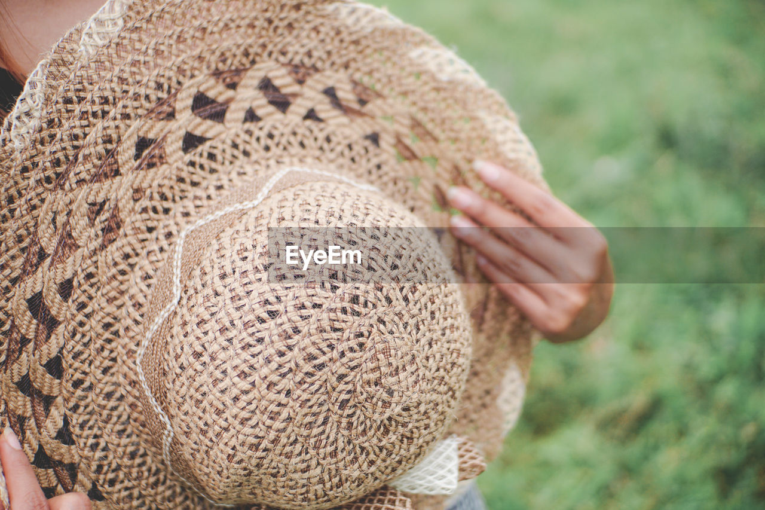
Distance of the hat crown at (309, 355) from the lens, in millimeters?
312 mm

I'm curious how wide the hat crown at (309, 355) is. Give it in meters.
0.165 m

